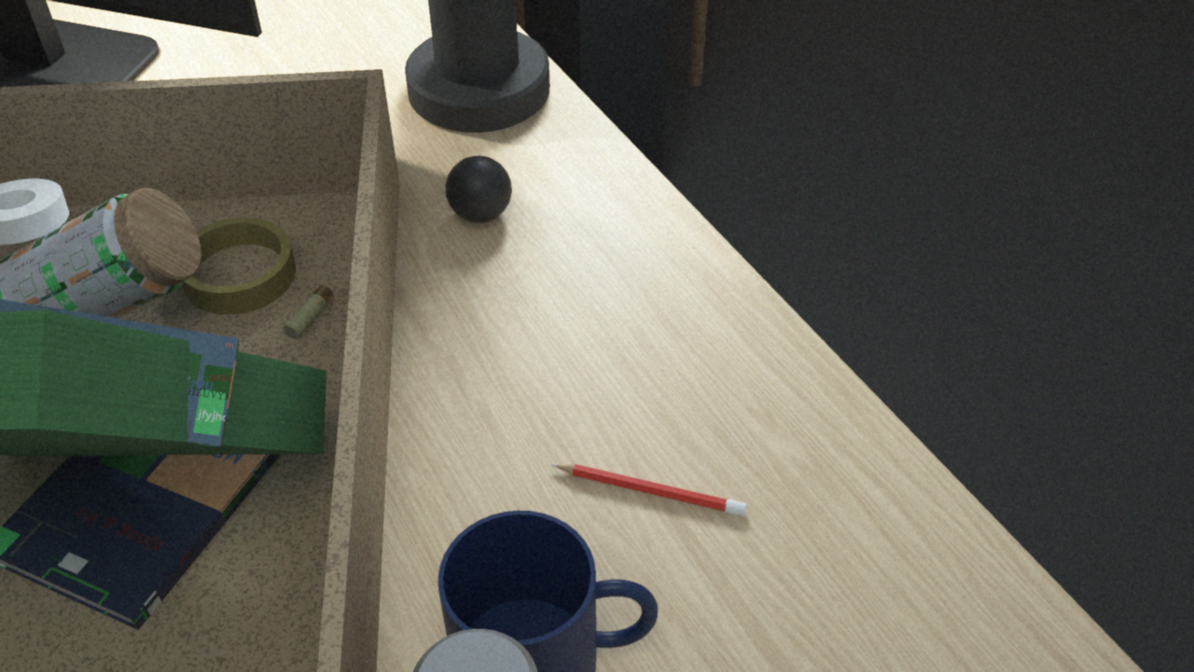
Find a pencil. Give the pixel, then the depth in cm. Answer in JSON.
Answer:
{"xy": [654, 488], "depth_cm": 83.6}

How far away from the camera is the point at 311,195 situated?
1066mm

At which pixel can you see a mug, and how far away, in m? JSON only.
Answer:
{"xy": [534, 590], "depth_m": 0.771}

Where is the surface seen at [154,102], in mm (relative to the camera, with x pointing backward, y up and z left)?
(-987, 190, 361)

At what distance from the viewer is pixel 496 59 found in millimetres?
1113

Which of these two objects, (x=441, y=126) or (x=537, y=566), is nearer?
(x=537, y=566)

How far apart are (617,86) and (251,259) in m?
1.183

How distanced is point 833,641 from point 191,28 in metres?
0.915

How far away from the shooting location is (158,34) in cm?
125.4

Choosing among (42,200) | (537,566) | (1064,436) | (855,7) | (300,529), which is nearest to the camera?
(537,566)

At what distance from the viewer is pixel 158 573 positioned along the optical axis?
78.0 cm

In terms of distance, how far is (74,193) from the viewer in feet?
3.431

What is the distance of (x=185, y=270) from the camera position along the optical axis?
2.871 feet

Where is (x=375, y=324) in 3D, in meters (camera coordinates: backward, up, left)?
(-0.847, 0.008, 0.155)

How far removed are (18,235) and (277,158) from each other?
0.229m

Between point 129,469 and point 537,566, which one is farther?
point 129,469

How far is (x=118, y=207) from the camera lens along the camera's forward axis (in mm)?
851

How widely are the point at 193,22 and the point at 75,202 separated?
0.628 ft

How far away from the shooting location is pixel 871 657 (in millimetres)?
755
